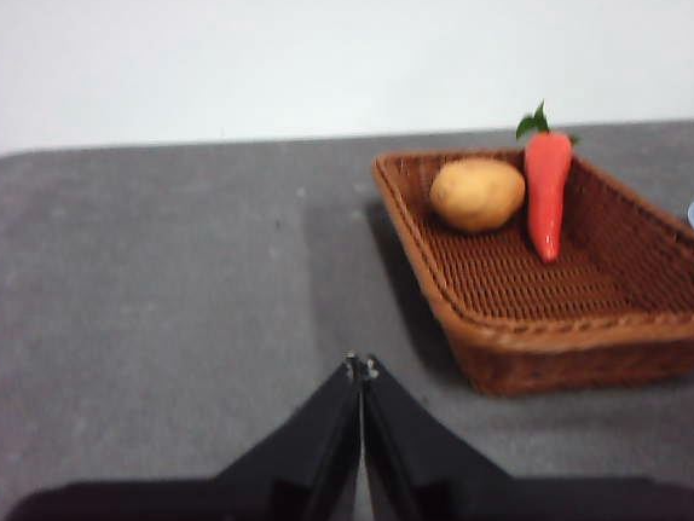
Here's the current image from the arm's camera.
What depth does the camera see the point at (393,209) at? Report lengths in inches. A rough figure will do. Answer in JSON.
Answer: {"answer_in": 16}
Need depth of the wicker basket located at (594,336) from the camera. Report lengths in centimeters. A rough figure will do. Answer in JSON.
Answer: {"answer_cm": 26}
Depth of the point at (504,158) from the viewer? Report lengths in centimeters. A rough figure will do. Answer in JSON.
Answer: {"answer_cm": 52}
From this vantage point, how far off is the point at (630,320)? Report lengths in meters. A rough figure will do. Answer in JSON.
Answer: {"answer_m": 0.27}
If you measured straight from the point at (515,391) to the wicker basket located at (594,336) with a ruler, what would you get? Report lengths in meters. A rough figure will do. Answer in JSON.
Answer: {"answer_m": 0.06}
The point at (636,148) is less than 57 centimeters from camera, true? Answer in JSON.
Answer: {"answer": false}
